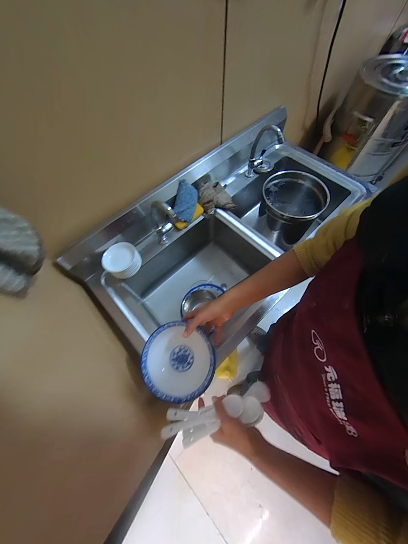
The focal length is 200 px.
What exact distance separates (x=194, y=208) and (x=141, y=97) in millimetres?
424

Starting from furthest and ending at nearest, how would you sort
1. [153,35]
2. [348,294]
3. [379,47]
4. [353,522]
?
[379,47], [153,35], [353,522], [348,294]

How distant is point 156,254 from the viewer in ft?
2.239

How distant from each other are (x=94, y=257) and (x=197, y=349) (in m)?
0.432

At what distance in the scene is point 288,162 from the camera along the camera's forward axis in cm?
85.5

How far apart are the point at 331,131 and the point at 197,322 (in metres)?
1.226

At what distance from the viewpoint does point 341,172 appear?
0.784m

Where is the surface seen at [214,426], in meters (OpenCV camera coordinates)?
(0.020, 0.297, 0.380)

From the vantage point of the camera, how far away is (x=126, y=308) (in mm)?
590

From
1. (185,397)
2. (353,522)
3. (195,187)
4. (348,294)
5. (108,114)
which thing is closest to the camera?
(348,294)

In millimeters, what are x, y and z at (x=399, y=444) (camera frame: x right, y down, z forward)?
(134, 118, 135)

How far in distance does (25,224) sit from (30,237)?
0.020 meters

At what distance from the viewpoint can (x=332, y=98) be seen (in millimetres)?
1059

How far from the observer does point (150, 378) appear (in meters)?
0.425

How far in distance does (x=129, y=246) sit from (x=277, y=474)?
1.994 ft

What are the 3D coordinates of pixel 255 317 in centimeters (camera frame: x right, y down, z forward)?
(14.2, 12.4, 54.5)

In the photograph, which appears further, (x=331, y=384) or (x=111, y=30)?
(x=111, y=30)

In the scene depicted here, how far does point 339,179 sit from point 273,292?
0.674 metres

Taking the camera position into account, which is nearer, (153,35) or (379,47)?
(153,35)

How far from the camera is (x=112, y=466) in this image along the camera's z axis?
11.18 inches

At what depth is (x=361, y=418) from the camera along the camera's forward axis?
6.62 inches

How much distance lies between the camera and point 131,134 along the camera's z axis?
33.51 inches

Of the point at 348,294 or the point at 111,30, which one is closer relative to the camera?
the point at 348,294
